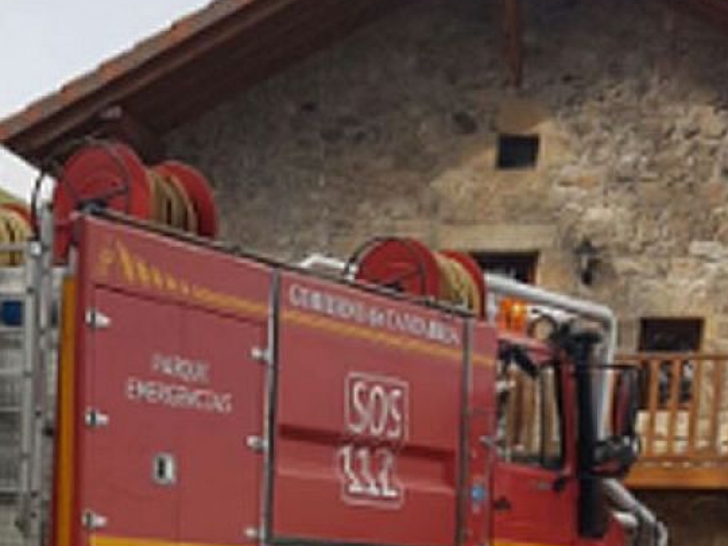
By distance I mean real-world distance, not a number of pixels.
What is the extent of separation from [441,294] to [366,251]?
415mm

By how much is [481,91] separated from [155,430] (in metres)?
12.1

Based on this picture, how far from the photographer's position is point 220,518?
8.19 metres

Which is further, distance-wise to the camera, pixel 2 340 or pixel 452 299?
pixel 452 299

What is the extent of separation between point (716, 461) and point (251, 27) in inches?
220

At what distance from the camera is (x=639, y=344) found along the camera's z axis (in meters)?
19.1

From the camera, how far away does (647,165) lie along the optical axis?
19096 millimetres

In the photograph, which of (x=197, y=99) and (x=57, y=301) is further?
(x=197, y=99)

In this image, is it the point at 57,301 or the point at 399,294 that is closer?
the point at 57,301

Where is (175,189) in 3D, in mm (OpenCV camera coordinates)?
(-748, -332, 8625)

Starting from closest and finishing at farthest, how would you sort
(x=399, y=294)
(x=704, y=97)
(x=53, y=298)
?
(x=53, y=298), (x=399, y=294), (x=704, y=97)

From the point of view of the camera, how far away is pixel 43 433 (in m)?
7.51

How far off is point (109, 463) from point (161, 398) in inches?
15.0

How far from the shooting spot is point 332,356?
890 cm

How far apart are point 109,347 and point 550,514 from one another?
11.7 feet

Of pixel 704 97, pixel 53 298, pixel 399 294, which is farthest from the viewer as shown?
pixel 704 97

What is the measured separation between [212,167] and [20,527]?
1286cm

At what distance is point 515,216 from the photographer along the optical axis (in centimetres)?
1939

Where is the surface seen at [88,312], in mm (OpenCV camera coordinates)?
(-966, 137, 7581)

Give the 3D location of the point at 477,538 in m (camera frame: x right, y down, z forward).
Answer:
(0.52, 1.21, 9.90)

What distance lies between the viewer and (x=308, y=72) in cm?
2007

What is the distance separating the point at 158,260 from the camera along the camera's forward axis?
7.98m

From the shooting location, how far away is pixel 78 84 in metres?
19.6
